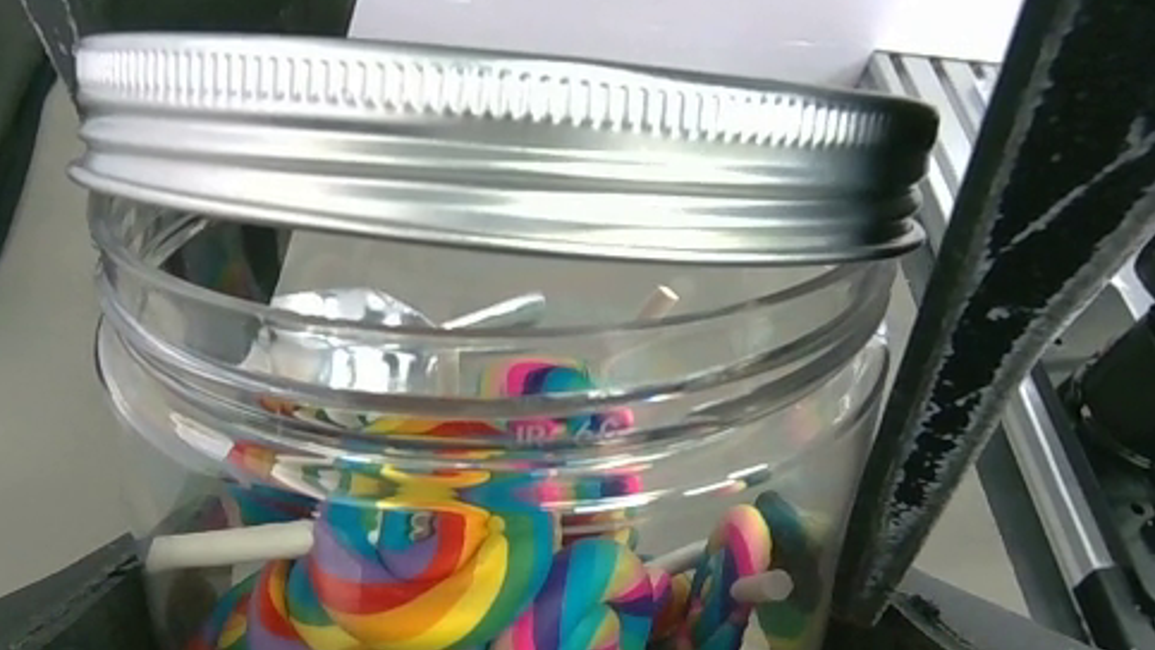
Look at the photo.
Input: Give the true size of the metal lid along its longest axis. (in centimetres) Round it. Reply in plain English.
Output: End to end, the metal lid spans about 7 centimetres.
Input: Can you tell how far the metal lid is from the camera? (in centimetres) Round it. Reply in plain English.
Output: The metal lid lies at roughly 6 centimetres from the camera.
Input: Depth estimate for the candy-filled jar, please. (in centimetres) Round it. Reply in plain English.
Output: Measured from the camera, the candy-filled jar is 7 centimetres away.
